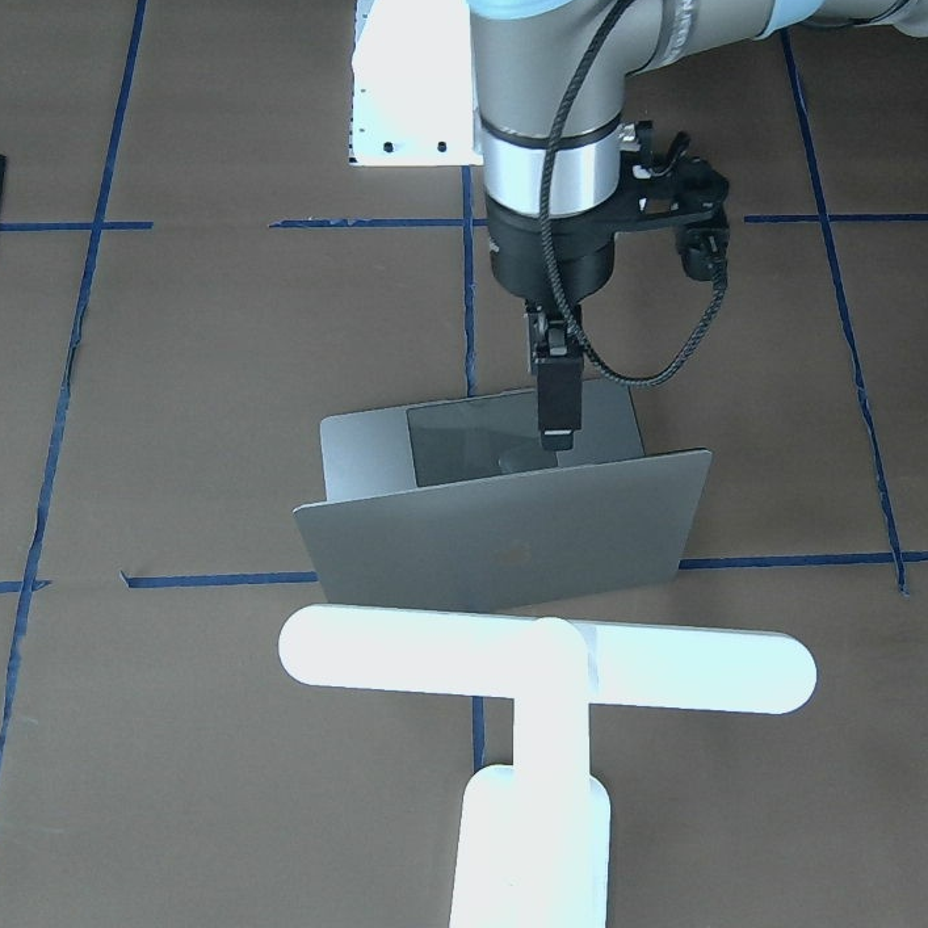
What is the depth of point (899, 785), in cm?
77.2
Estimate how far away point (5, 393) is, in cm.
88.8
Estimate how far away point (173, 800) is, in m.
0.75
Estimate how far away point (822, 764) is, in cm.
78.0
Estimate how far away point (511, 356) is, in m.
0.93
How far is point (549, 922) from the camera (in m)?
0.41
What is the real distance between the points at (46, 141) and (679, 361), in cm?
74.7
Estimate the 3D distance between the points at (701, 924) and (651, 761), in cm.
12.8
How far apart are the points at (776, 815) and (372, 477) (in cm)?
46.3
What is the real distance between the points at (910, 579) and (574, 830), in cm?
54.6
